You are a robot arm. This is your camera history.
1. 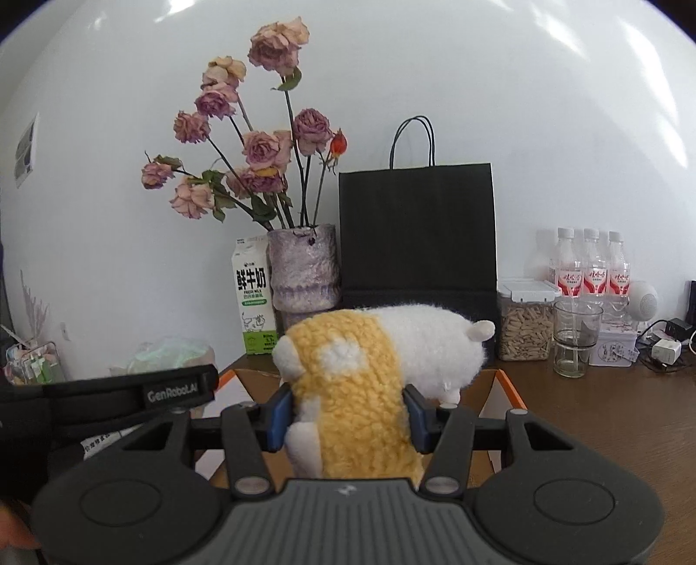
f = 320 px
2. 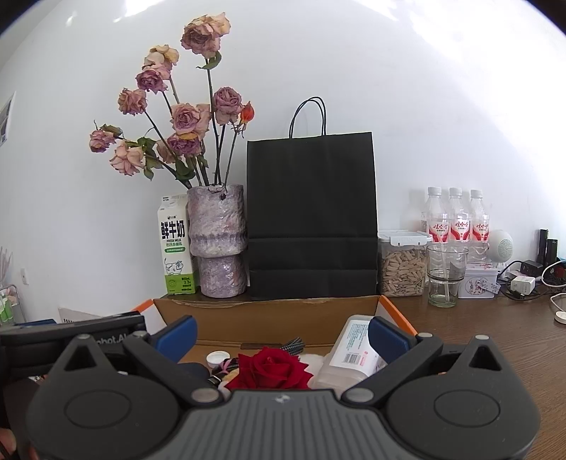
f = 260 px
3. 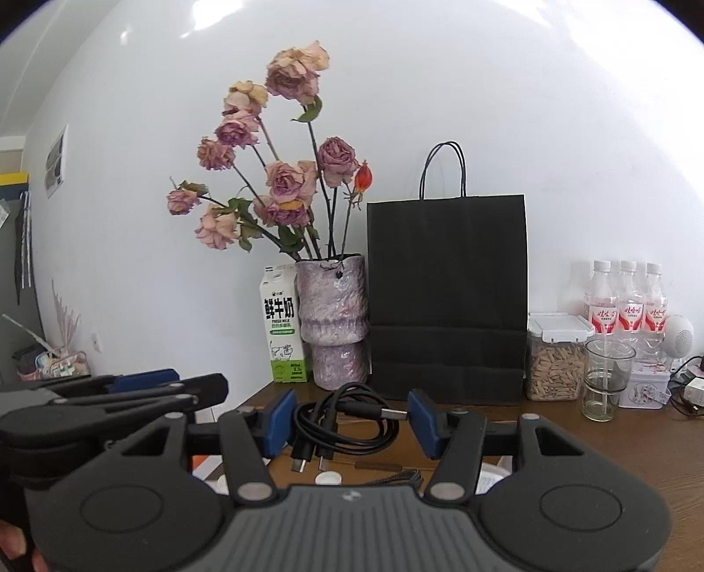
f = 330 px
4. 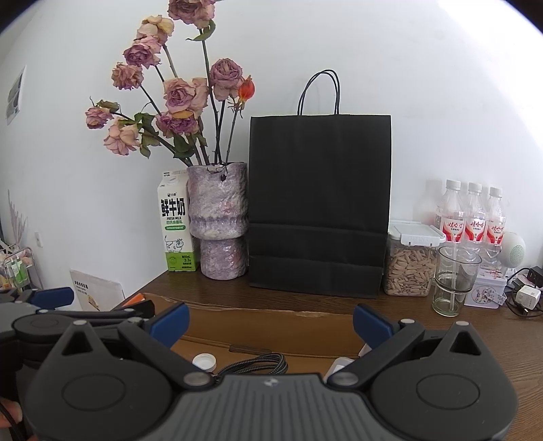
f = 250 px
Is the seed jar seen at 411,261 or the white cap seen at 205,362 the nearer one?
white cap
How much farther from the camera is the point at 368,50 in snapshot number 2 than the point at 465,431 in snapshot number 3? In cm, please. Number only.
41
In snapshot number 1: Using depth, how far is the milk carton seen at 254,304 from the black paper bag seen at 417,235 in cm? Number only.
34
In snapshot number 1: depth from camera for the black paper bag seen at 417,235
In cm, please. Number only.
50
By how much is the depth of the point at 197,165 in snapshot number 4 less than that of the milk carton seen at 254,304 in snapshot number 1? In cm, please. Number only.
16
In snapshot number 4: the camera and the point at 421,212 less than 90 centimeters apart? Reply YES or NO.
YES
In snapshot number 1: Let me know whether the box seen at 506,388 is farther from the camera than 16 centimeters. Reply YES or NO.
YES
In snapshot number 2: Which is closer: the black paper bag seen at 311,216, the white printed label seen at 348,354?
white printed label
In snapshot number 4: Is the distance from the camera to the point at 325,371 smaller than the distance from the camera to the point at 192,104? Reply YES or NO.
YES
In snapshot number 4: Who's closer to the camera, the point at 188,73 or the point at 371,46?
point at 371,46
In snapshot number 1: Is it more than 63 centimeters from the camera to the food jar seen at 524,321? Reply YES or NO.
NO
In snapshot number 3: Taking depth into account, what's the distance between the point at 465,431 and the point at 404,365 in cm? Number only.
46
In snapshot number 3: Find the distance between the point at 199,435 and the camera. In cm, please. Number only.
8
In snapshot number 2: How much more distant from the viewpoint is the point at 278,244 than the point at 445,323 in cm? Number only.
16
